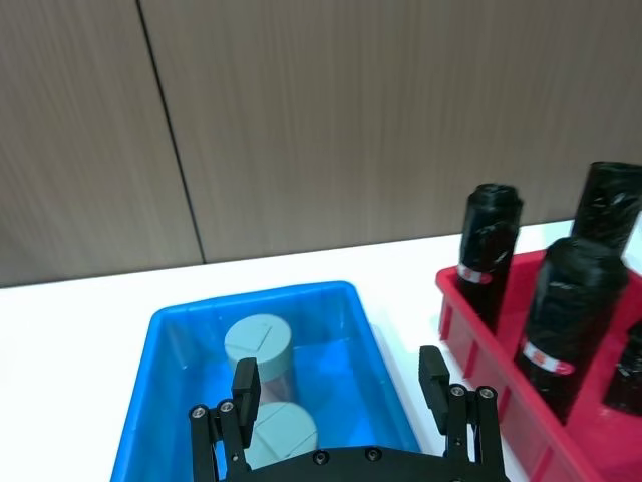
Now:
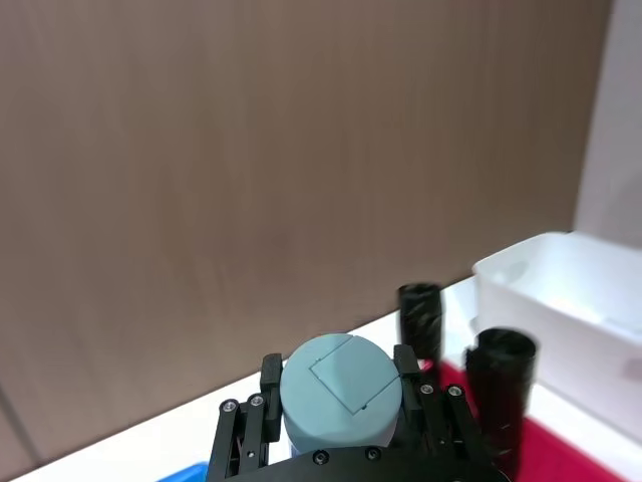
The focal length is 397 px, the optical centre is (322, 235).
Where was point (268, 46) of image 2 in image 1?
out of view
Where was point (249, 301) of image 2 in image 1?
[405, 165]
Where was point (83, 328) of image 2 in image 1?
[256, 150]
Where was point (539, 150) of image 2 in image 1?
out of view
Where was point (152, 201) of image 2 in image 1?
[339, 31]
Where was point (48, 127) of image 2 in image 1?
out of view
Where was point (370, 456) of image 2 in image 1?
on the gripper
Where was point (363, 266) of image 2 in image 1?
[535, 159]
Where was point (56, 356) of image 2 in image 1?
[231, 170]
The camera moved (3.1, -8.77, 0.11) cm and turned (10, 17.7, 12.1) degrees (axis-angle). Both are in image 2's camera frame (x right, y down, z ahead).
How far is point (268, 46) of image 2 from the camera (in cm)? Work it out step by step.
Match in image 1: out of view, so can't triangulate
Depth by eye ≈ 42.8 cm
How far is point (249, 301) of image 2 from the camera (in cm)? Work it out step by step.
Match in image 1: (405, 165)
Lens distortion: small
Corrected for the turn = (405, 165) rotated by (-10, -17.7, -12.1) degrees = (272, 233)
Parallax in y = 233 - 301 = -68 px
Pixels from centre = 233 - 235 = -2 px
Depth = (focal length · move down - pixels from centre · move ahead) / parallax = (397 · (-8.77) - (-2) · 0.11) / (-68) = (-3481.69 - (-0.22)) / (-68) = -3481.47 / (-68) = 51.2 cm
